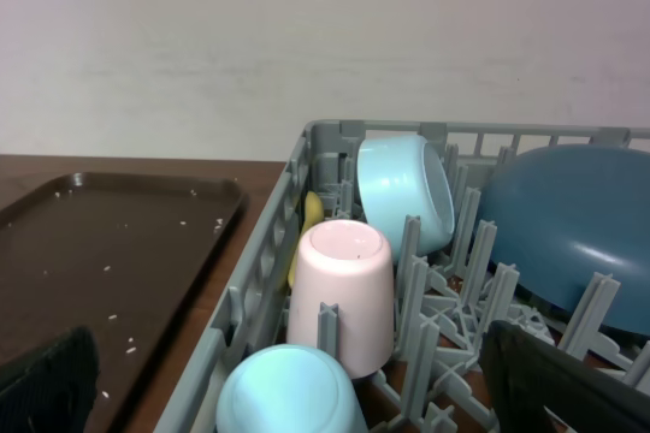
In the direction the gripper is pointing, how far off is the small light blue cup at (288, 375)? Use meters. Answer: 0.047
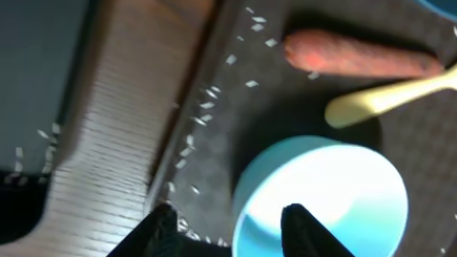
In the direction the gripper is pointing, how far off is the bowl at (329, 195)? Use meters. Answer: 0.130
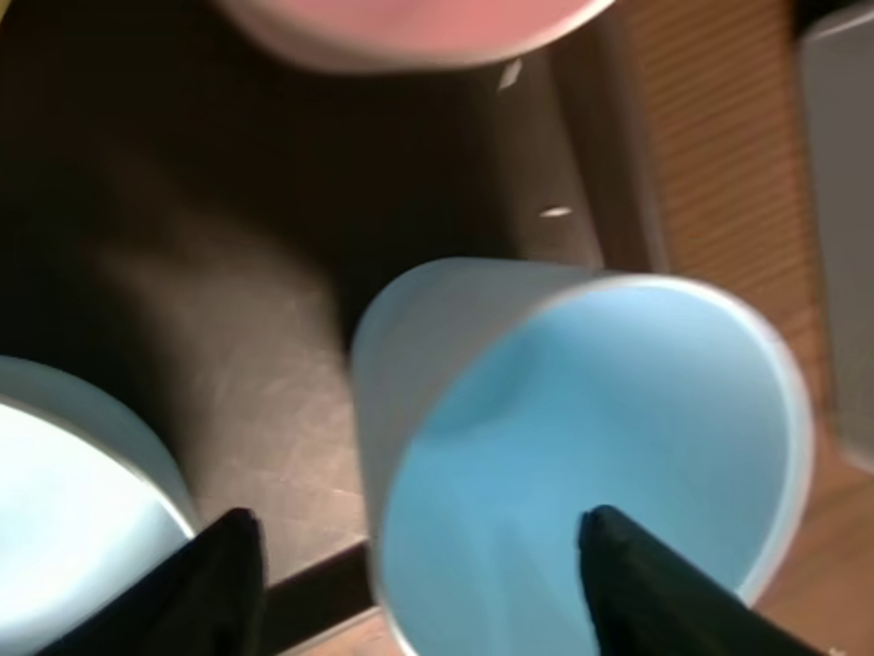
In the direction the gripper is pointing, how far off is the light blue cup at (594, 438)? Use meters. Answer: 0.039
